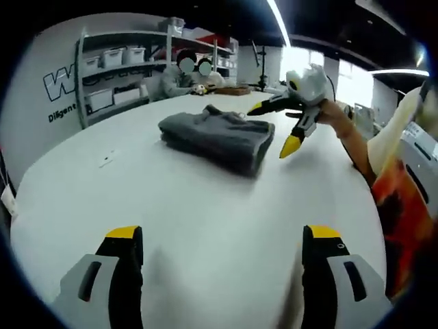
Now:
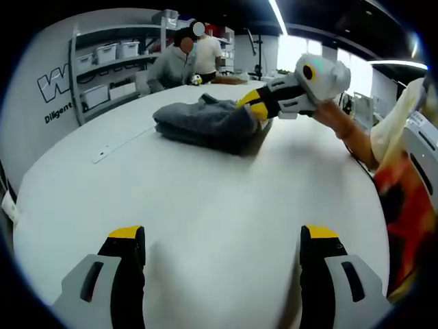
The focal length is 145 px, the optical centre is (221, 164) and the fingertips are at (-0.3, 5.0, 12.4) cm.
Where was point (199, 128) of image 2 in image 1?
[203, 139]
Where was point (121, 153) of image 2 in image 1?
[126, 160]
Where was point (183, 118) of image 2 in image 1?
[188, 129]
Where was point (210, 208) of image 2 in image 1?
[212, 215]
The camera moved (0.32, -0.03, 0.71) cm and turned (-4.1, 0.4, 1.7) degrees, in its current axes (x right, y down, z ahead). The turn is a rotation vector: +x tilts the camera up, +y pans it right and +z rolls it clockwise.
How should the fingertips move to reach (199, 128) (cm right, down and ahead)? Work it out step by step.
Match in image 1: (203, 139)
Lens distortion: small
With the camera's turn undone = (203, 139) rotated by (4.1, -0.4, -1.7) degrees = (201, 129)
Disparity in x = 201 - 199 = 2 px, too small to triangulate
Depth by eye ~ 26.7 cm
Right of the camera ~ -4.2 cm
Down from the camera ~ -6.8 cm
Offset = (right, down, depth) - fingertips = (-4.2, -6.8, 26.7) - (-0.3, 5.0, 12.4) = (-3.9, -11.8, 14.3) cm
If I closed now, would that point be between the fingertips? no
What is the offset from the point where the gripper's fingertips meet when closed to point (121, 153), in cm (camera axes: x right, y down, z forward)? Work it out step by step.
Match in image 1: (126, 160)
Lens distortion: too large to triangulate
Depth by eye ~ 26.2 cm
Right of the camera ~ -21.9 cm
Down from the camera ~ -2.3 cm
Offset = (right, down, depth) - fingertips = (-21.9, -2.3, 26.2) - (-0.3, 5.0, 12.4) = (-21.6, -7.3, 13.8) cm
If I closed now, would that point be between the fingertips? no
